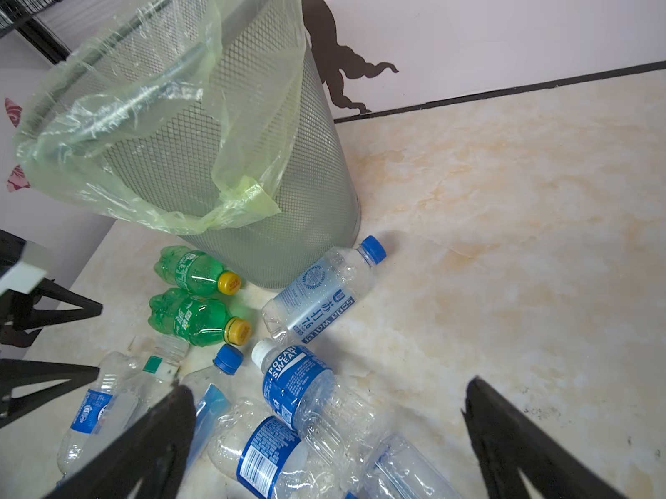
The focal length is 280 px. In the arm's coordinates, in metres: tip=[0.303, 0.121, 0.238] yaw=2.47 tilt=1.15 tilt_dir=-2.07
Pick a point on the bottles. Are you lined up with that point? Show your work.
Bottles: at (317, 297)
Going straight down, the gripper lands at: (413, 438)
Offset right in the image ~ -0.076 m
Offset up in the image ~ 0.123 m
Image right, in the arm's axes = (cos(yaw), sin(yaw)) = (cos(2.47), sin(2.47)) = (-0.783, 0.622)
Image up, in the arm's axes = (-sin(yaw), cos(yaw)) = (-0.622, -0.783)
Move = offset right * image right + offset up * image up = -0.076 * (-0.783, 0.622) + 0.123 * (-0.622, -0.783) = (-0.017, -0.144) m
Target = tip + move = (0.303, 0.121) + (-0.017, -0.144) = (0.286, -0.023) m
Length of the move = sqrt((-0.017)**2 + (-0.144)**2) = 0.145 m
Lined up (within 0.02 m)? 0.145 >= 0.02, so no
